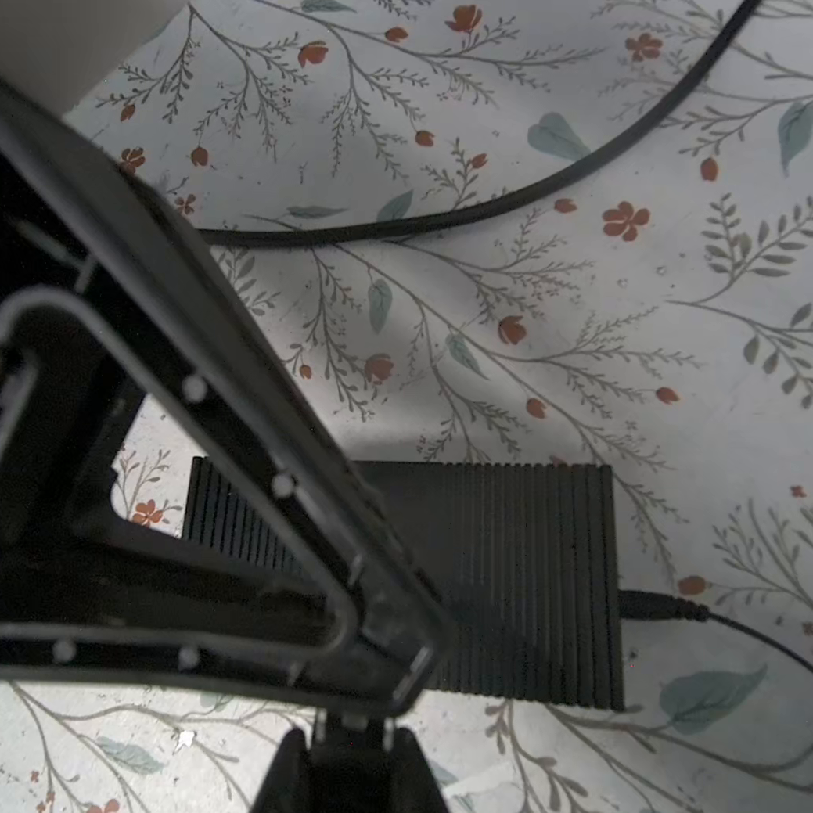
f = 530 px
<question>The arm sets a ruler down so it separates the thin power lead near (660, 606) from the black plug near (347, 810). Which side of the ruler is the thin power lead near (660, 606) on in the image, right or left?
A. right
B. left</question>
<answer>A</answer>
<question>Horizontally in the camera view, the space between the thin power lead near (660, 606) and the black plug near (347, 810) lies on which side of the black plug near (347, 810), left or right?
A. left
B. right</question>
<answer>B</answer>
